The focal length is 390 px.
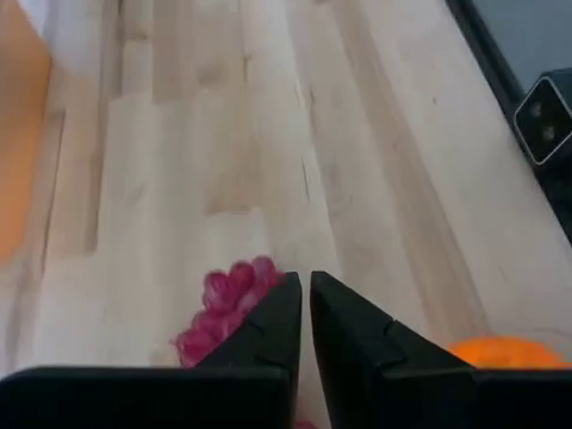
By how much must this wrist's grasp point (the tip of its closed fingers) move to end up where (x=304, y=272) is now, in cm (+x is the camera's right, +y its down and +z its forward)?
(0.6, 1.8, 14.8)

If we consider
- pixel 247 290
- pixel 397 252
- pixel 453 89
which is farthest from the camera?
pixel 453 89

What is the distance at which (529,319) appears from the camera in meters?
0.227

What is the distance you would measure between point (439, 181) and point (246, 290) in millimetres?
155

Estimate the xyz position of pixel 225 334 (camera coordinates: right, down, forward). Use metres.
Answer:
(-0.031, 0.061, 0.196)

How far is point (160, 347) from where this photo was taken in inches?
9.77

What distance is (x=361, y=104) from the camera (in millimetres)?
311

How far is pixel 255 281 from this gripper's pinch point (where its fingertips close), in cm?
11.9

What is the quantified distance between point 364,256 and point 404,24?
0.718 ft

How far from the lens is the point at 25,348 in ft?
0.853

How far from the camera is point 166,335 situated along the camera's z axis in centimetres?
25.1

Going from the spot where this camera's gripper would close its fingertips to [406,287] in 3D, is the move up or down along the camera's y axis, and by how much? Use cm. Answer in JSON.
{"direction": "down", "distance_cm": 2.6}

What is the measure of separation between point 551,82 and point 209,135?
237mm

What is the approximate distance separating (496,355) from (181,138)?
266 mm

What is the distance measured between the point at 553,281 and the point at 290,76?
244mm

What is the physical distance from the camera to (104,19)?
408 millimetres

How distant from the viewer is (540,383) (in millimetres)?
36

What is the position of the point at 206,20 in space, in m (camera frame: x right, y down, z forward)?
(-0.080, -0.194, 0.383)

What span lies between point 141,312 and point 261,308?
8.22 inches

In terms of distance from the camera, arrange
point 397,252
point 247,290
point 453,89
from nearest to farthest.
point 247,290
point 397,252
point 453,89

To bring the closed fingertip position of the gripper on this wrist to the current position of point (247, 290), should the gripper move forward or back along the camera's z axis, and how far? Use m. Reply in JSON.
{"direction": "forward", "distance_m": 0.109}

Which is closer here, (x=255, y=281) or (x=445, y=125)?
(x=255, y=281)

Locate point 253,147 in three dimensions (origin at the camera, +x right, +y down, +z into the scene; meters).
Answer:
(-0.027, -0.054, 0.308)

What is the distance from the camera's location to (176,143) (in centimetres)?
32.0

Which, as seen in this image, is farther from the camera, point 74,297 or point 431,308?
point 74,297

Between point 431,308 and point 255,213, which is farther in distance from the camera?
point 255,213

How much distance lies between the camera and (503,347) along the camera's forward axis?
0.575 ft
